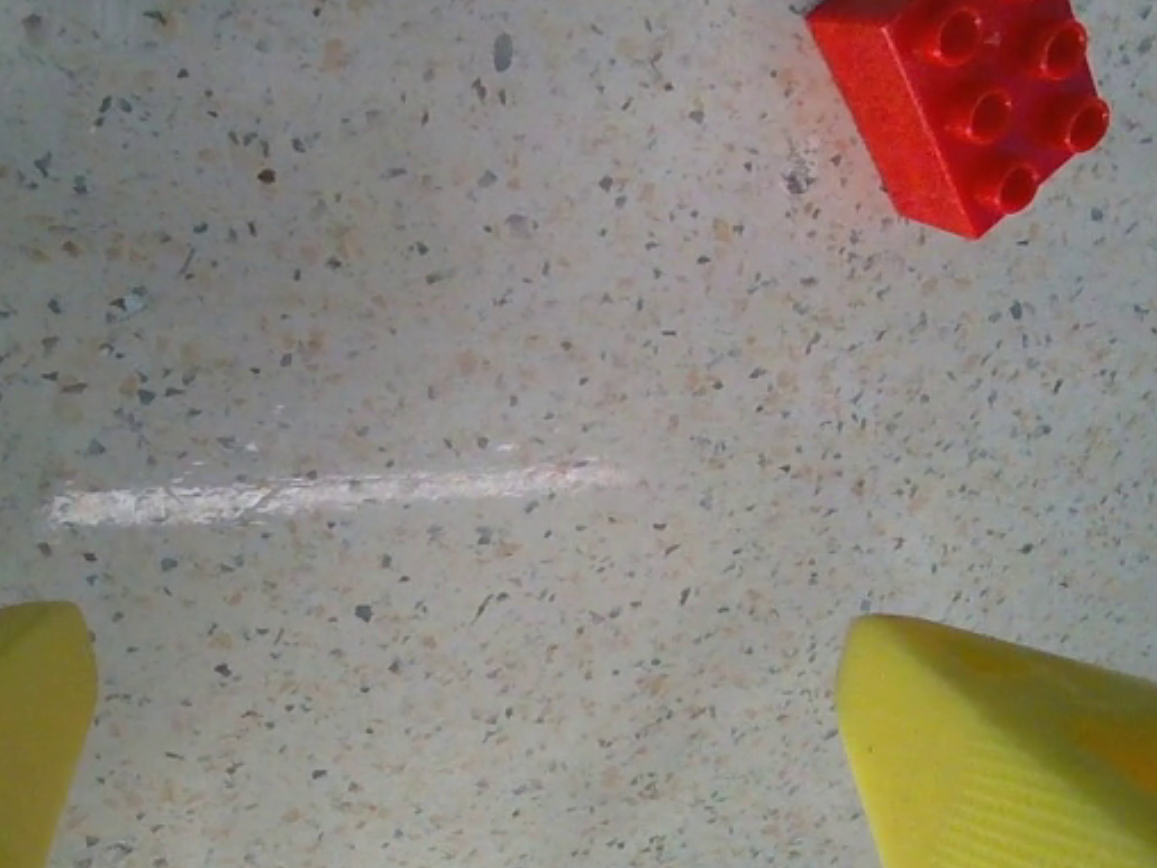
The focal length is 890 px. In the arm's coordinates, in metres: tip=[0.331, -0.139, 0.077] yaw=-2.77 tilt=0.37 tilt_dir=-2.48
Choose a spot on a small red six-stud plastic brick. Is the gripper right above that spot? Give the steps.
Small red six-stud plastic brick: at (964, 62)
Going straight down, the gripper lands at: (330, 401)
Gap right in the picture ~ 0.097 m
Gap up in the picture ~ 0.054 m
Picture right, in the arm's axes = (cos(yaw), sin(yaw)) = (cos(-2.77), sin(-2.77)) = (-0.932, -0.363)
Picture up, in the arm's axes = (-sin(yaw), cos(yaw)) = (0.363, -0.932)
Move = gap right * picture right + gap up * picture up = 0.097 * (-0.932, -0.363) + 0.054 * (0.363, -0.932) = (-0.071, -0.086) m
New position = tip + move = (0.331, -0.139) + (-0.071, -0.086) = (0.260, -0.225) m
Length of the move = sqrt((-0.071)**2 + (-0.086)**2) = 0.112 m
Lined up (within 0.02 m)? 0.112 >= 0.02, so no
